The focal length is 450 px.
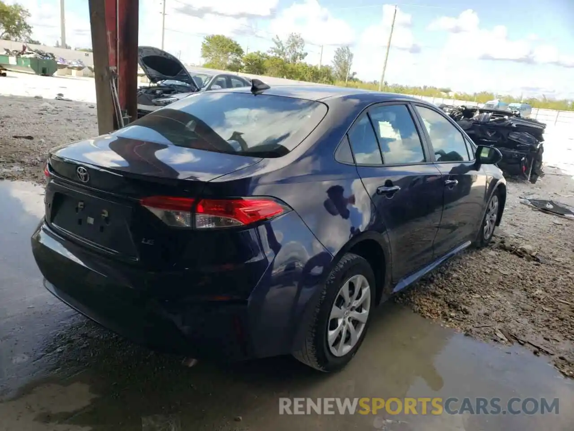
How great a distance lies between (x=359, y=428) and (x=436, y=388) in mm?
655

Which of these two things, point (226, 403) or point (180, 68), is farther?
point (180, 68)

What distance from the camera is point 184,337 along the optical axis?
2.06 m

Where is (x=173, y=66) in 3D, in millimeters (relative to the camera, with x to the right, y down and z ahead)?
(-3204, -4220, 12844)

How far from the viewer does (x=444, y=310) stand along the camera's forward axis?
3.66 metres

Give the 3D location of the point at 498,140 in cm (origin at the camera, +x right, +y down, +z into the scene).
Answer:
(449, -159, 962)

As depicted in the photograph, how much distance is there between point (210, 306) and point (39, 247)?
1.19 m

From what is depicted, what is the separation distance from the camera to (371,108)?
300cm

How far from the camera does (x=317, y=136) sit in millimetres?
2514

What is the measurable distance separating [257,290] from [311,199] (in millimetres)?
542

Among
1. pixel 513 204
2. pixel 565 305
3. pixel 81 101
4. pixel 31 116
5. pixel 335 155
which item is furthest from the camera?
pixel 81 101

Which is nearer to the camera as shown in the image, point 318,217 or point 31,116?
point 318,217

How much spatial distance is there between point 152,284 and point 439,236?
2.42m

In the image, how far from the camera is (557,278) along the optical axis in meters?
4.50

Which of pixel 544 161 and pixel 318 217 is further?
pixel 544 161

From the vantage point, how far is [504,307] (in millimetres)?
3775

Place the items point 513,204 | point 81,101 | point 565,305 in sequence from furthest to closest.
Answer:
point 81,101, point 513,204, point 565,305

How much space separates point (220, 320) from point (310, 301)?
48cm

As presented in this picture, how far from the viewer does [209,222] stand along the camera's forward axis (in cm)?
198

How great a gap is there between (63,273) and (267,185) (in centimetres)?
119

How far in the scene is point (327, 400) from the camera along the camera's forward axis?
8.19ft

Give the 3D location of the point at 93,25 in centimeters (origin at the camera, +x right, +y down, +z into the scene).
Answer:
(-212, -208, 498)

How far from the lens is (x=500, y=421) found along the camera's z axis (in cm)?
249
